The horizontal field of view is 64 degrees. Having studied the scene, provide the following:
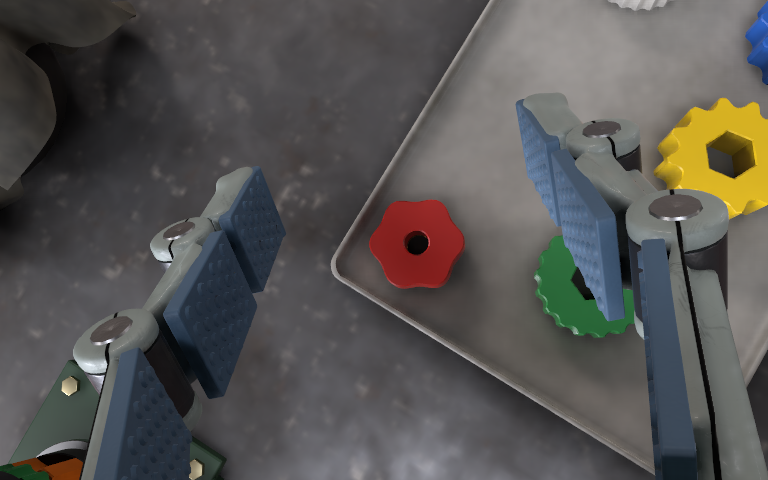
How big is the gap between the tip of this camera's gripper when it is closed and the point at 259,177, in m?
0.042

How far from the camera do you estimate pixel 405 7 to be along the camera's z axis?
368 millimetres

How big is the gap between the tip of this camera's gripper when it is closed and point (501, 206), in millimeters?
178

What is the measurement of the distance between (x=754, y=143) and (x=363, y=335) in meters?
0.218

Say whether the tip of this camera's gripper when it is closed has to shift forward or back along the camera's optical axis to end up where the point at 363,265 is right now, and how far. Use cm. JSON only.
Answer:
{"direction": "forward", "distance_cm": 17.3}

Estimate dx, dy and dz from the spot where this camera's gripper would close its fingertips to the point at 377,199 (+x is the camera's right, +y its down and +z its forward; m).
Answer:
(-0.006, -0.011, 0.175)

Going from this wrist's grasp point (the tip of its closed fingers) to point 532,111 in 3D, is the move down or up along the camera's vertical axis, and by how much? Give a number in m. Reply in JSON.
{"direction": "up", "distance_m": 0.022}

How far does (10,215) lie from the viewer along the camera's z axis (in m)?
0.385

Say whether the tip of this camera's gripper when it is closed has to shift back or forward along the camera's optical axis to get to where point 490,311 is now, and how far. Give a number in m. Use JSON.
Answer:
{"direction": "forward", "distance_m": 0.159}

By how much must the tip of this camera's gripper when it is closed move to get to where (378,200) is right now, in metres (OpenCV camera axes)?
(-0.006, -0.010, 0.176)

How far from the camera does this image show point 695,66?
0.333 m

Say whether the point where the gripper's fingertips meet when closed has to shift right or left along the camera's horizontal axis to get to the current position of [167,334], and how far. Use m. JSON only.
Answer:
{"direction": "left", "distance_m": 0.049}

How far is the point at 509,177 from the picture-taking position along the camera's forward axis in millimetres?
339

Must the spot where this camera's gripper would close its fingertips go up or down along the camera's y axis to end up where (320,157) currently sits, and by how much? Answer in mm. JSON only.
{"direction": "up", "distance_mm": 36}

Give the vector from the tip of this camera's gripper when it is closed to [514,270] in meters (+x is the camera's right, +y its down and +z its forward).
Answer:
(0.067, 0.028, 0.160)

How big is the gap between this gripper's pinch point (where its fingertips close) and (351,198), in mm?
186

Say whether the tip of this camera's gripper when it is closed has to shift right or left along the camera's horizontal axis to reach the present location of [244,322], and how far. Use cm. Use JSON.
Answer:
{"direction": "left", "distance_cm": 3.7}

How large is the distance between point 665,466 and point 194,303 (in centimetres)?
9.4

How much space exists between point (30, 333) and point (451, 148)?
0.893ft

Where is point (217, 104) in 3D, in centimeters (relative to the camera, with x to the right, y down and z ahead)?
(-10.1, -8.2, 37.6)
